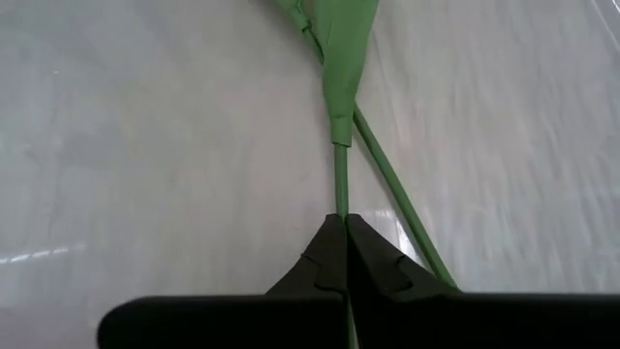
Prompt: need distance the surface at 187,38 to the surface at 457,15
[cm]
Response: 13.5 cm

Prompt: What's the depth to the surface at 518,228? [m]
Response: 0.118 m

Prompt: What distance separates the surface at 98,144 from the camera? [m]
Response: 0.137 m

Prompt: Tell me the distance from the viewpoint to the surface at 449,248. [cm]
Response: 11.7 cm

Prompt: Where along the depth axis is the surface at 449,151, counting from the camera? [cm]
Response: 13.0 cm

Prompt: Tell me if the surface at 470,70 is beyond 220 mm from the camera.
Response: no

